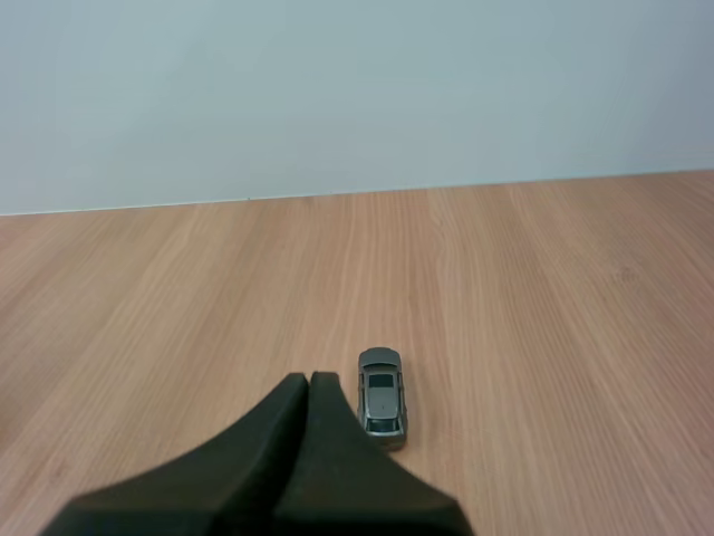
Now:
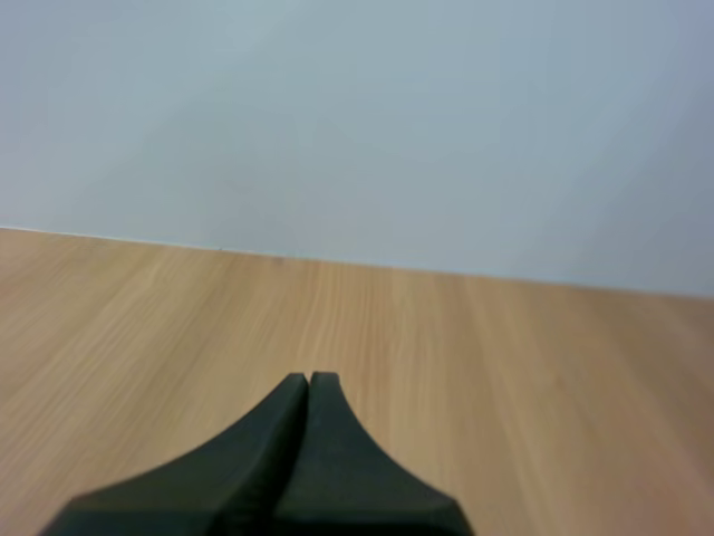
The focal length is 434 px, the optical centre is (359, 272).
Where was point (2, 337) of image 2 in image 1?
[59, 310]
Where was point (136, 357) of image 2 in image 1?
[183, 310]
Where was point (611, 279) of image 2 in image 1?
[673, 160]
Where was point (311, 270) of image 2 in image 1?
[343, 204]
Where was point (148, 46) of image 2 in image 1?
out of view
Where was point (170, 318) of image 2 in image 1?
[210, 270]
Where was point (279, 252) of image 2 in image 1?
[308, 192]
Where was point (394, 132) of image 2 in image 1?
[406, 34]
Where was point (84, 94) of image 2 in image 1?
[82, 59]
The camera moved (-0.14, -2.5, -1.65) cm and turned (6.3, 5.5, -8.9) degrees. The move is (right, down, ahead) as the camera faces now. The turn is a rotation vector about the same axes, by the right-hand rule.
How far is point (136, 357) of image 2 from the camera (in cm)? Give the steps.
Match in image 1: (183, 310)
Lens distortion: small
With the camera's turn undone = (183, 310) rotated by (-6.3, -5.5, 8.9) degrees = (122, 329)
Disparity in y = 329 - 357 = -28 px
Pixels from centre = 329 - 272 = 57 px
Depth = (focal length * move down - pixels from centre * move ahead) / disparity = (434 * (-2.5) - 57 * (-1.65)) / (-28) = (-1085 - (-94.05)) / (-28) = -990.95 / (-28) = 35.4 cm
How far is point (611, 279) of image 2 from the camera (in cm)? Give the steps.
Match in image 1: (673, 160)
Lens distortion: small
With the camera's turn undone = (673, 160) rotated by (-6.3, -5.5, 8.9) degrees = (618, 257)
Disparity in y = 257 - 279 = -22 px
Pixels from centre = 257 - 272 = -15 px
Depth = (focal length * move down - pixels from centre * move ahead) / disparity = (434 * (-2.5) - (-15) * (-1.65)) / (-22) = (-1085 - 24.75) / (-22) = -1109.75 / (-22) = 50.4 cm
